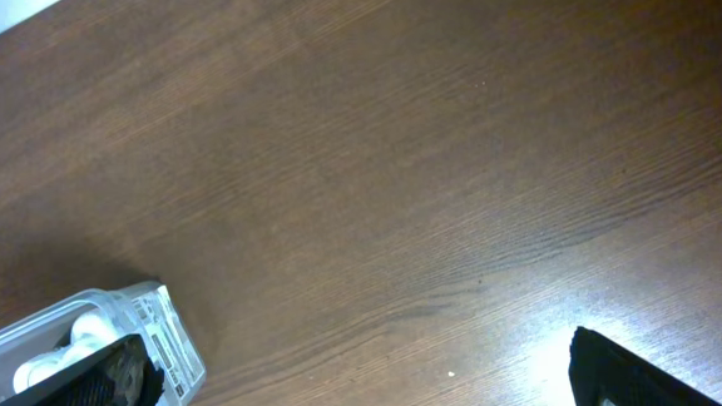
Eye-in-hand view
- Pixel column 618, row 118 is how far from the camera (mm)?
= 372
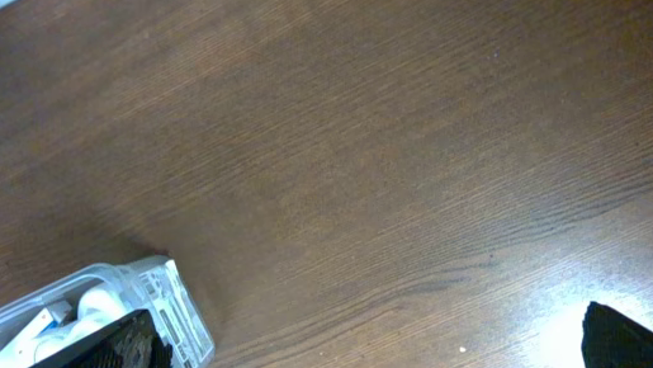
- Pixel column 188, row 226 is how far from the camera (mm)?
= 398
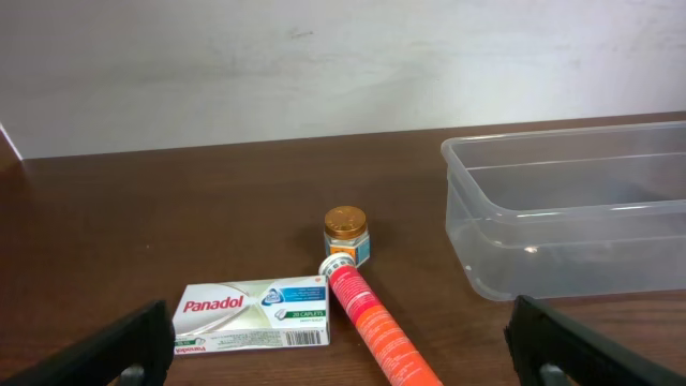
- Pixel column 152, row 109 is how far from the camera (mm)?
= 593
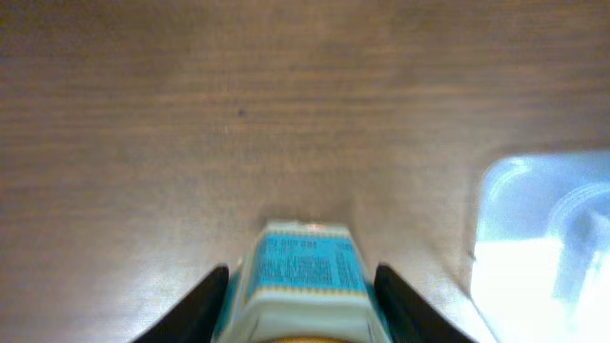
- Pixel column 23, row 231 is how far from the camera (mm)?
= 213
